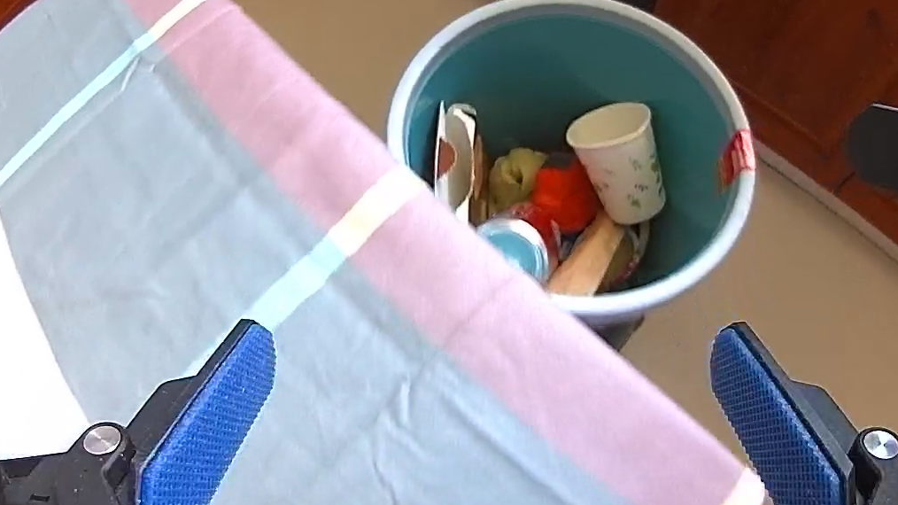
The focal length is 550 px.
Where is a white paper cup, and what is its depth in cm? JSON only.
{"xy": [615, 144], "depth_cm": 39.3}
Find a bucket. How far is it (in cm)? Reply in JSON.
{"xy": [531, 60], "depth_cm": 42.0}
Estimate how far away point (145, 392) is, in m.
0.199
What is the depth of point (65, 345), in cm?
20.5
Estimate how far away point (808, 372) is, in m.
0.657
